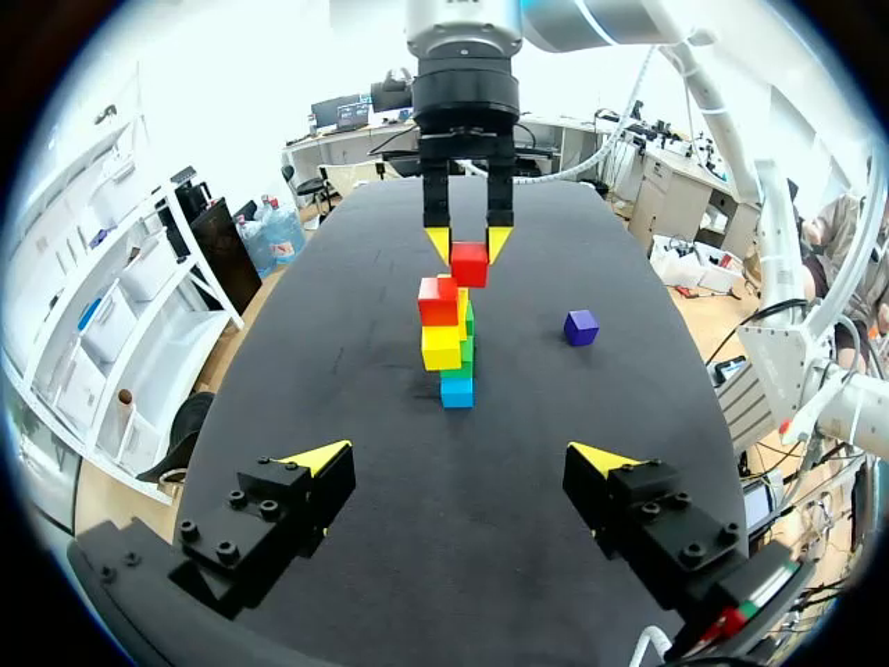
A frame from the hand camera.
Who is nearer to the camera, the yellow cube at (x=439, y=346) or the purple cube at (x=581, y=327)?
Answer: the yellow cube
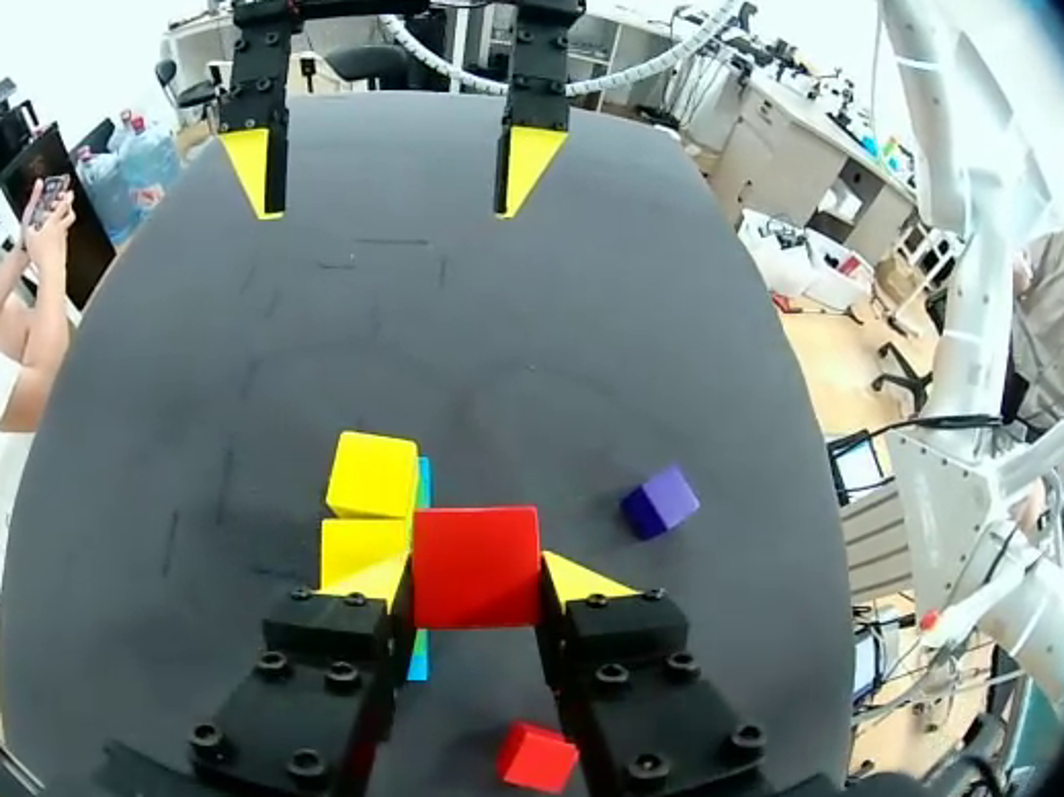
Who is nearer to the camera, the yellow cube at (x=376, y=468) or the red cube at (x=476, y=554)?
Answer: the red cube
